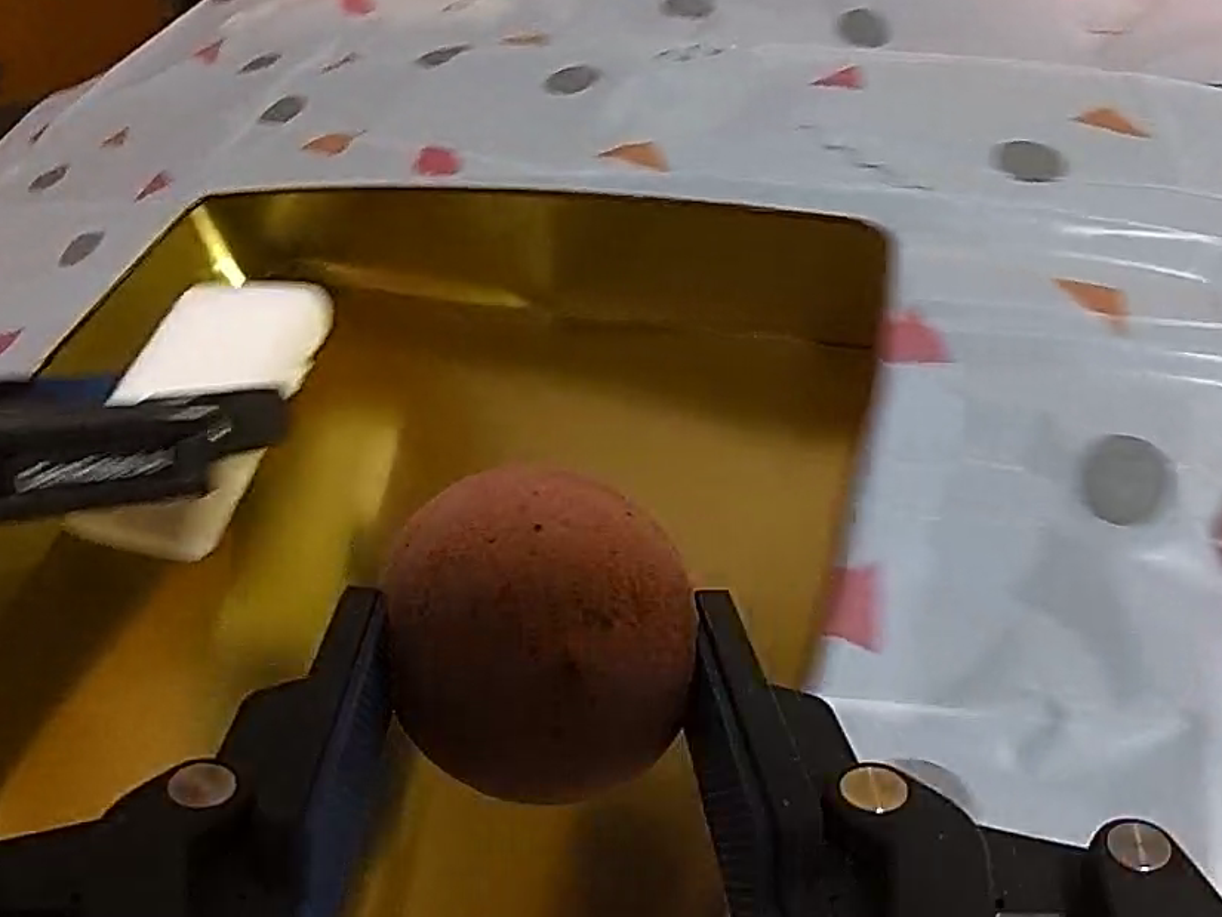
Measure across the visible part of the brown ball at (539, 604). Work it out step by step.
Physical size ≈ 4.2 cm
Edge pixels: (539, 468), (539, 802)
Size in pixels = 802 - 468 = 334 px
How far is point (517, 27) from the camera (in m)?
0.508
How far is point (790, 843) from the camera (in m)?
0.069
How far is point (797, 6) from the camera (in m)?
0.485
